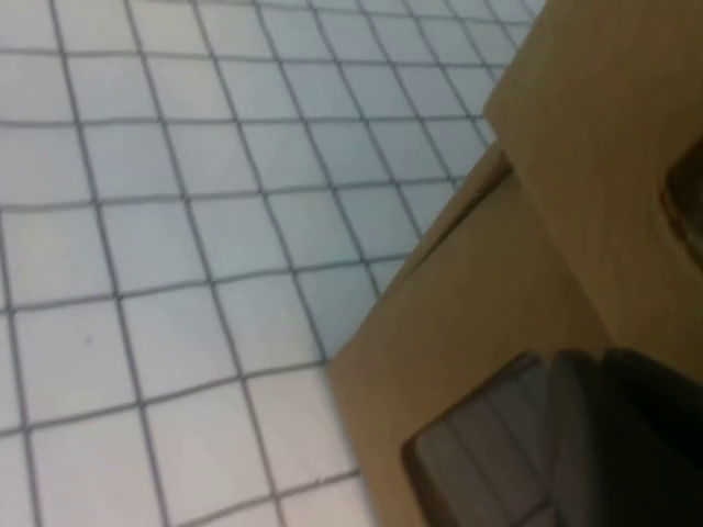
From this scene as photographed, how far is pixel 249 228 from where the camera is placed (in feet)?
1.075

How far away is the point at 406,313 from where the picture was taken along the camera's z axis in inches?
8.90

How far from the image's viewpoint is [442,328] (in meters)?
0.208

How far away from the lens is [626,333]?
14.2 centimetres

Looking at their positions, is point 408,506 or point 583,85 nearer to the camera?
point 583,85

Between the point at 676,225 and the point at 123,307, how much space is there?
0.222 meters

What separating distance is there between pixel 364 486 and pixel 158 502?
0.080m

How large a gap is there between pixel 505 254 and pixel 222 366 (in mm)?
149

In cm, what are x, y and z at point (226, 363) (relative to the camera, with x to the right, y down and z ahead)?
(-5.0, 4.0, 28.6)

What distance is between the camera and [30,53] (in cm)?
33.3

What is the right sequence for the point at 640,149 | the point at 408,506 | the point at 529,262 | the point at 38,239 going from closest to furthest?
the point at 640,149 → the point at 529,262 → the point at 408,506 → the point at 38,239

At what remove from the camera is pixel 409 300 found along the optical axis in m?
0.224

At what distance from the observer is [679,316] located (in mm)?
131

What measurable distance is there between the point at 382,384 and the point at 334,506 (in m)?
0.057

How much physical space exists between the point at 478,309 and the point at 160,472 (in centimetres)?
14.0

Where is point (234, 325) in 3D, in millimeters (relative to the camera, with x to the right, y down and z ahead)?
(-48, 25, 297)

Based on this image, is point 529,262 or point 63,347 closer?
point 529,262

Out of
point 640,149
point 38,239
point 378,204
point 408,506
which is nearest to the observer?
point 640,149

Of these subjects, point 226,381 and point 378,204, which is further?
point 378,204

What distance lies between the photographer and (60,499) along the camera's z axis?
0.236 meters

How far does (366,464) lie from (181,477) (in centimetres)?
7.1

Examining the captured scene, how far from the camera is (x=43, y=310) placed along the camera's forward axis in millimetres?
273

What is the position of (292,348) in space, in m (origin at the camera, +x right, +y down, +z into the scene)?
(-0.023, 0.035, 0.300)
